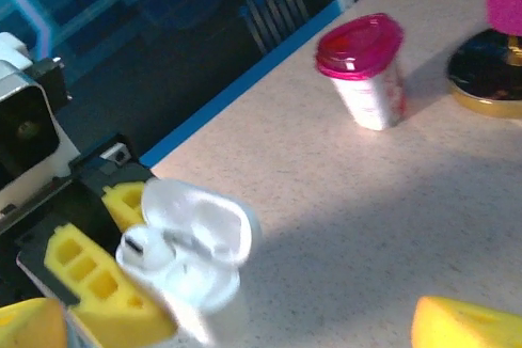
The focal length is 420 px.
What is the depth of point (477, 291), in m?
0.32
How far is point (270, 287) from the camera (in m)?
0.42
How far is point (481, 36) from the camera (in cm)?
49.5
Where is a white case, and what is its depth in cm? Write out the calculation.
Location: (192, 246)
Endpoints: (171, 312), (221, 195)
Span in the image = √((221 − 171)² + (312 − 195)²) = 127 px
Physical span ≈ 4.6 cm
Distance from the camera = focal length × physical span ÷ span in the image = 420 × 4.6 ÷ 127 = 15.2 cm
